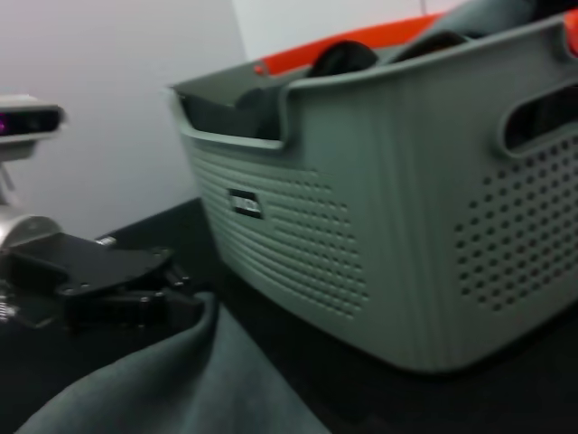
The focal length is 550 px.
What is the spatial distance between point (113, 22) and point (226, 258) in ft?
1.398

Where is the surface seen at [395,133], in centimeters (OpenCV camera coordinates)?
(5.0, -4.2, 27.2)

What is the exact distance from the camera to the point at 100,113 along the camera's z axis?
780 millimetres

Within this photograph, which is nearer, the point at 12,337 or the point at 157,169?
the point at 12,337

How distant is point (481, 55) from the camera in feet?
0.867

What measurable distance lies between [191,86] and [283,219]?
0.701 feet

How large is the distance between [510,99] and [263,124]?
158 millimetres

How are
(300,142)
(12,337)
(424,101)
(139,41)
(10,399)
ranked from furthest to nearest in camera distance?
1. (139,41)
2. (12,337)
3. (10,399)
4. (300,142)
5. (424,101)

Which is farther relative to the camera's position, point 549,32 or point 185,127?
point 185,127

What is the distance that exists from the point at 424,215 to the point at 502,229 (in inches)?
2.28

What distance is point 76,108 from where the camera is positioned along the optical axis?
76.0cm

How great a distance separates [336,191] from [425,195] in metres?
0.054

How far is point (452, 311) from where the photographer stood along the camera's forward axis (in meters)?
0.321

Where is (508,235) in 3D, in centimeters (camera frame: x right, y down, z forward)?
(12.4, 1.0, 32.1)

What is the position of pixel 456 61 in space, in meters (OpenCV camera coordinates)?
(0.076, -0.074, 0.260)

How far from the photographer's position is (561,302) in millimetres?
371

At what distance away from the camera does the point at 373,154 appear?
0.283 meters

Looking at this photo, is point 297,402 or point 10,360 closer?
point 297,402

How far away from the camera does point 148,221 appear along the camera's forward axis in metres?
0.823

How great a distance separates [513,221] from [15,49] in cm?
65.7

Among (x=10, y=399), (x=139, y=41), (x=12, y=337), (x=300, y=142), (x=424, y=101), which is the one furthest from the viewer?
(x=139, y=41)

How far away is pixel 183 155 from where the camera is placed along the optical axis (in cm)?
86.1

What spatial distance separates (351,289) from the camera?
354 millimetres
